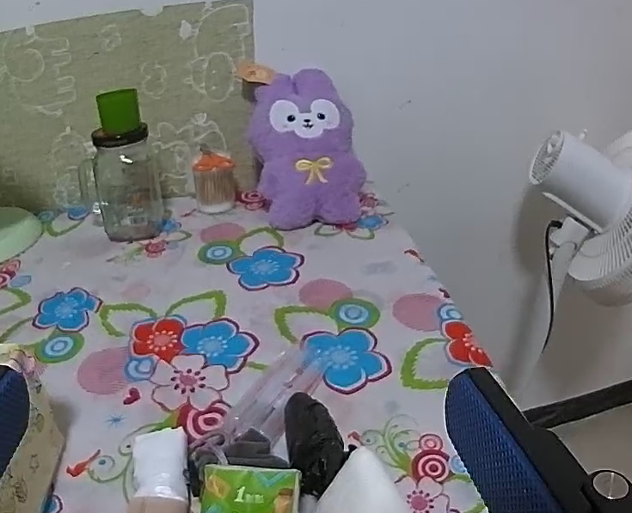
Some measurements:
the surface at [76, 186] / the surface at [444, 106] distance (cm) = 58.5
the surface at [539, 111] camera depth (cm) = 82.3
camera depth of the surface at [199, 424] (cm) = 38.0
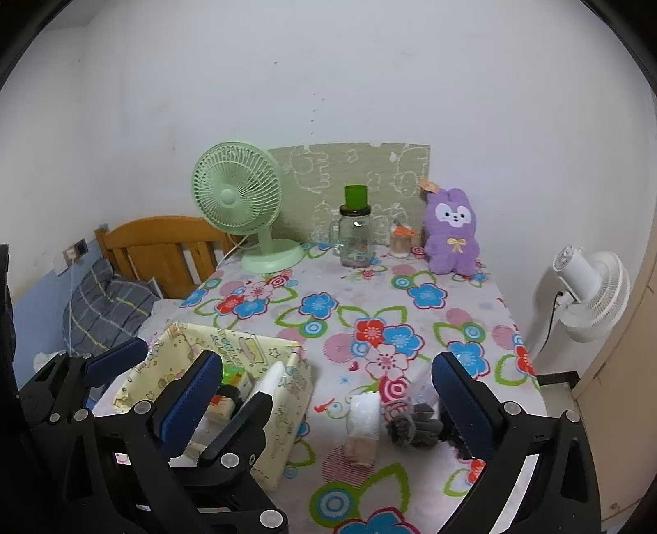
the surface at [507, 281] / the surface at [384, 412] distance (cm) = 65.6
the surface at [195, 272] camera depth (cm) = 91.8
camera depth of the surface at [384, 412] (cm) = 28.6
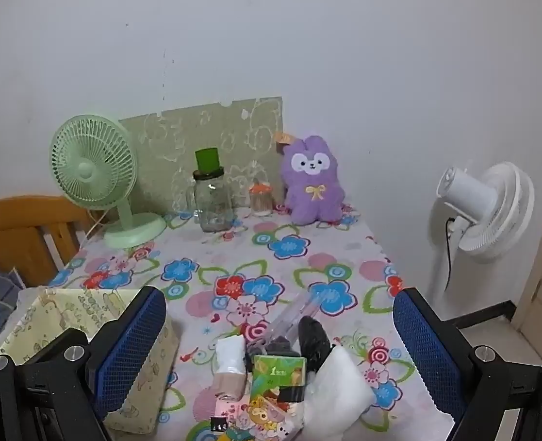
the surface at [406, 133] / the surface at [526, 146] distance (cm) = 53.4
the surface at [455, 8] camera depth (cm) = 57.6
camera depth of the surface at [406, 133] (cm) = 74.8
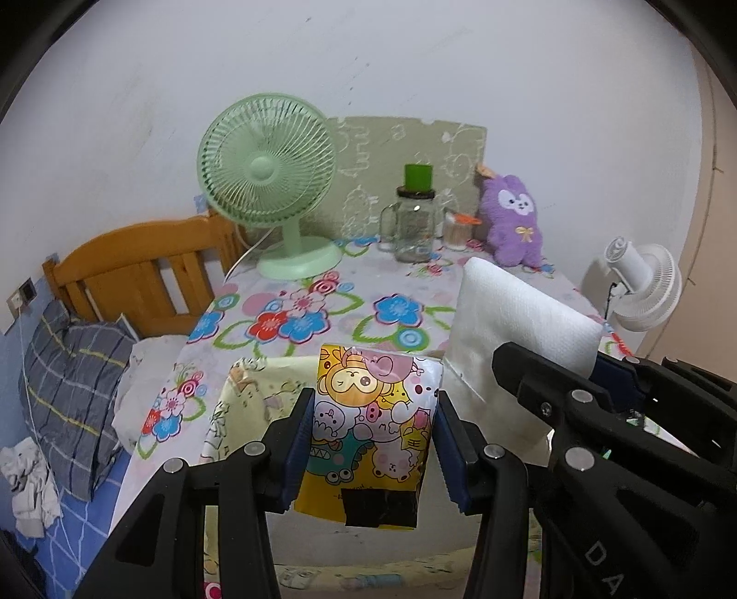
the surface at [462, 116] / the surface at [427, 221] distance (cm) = 28.1
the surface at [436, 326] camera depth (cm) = 38.8
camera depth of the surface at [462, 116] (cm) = 47.7
